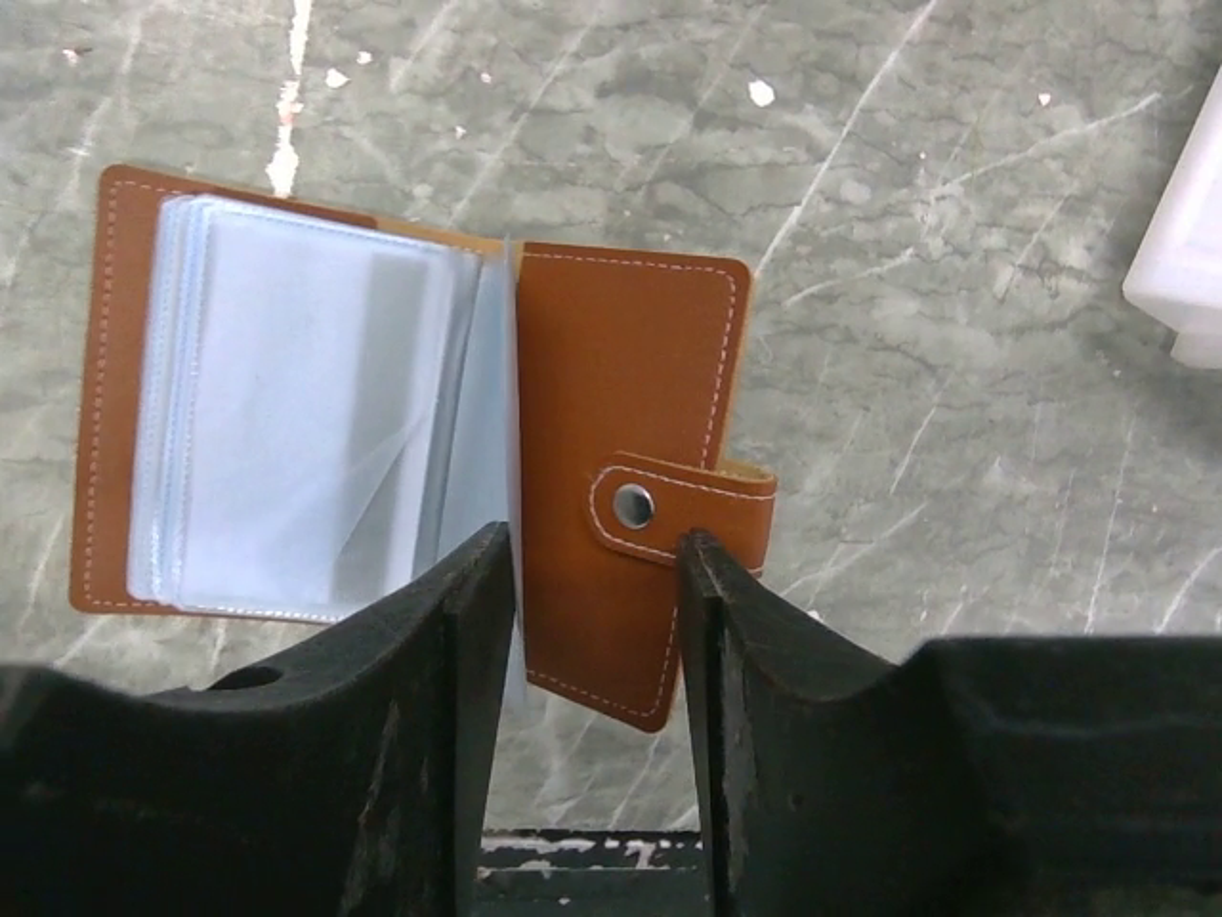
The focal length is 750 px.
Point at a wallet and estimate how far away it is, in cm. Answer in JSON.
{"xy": [329, 390], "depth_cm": 17.3}
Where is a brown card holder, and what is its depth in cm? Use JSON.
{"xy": [631, 335], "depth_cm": 15.9}
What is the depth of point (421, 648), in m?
0.094
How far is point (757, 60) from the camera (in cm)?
20.6
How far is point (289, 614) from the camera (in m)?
0.177
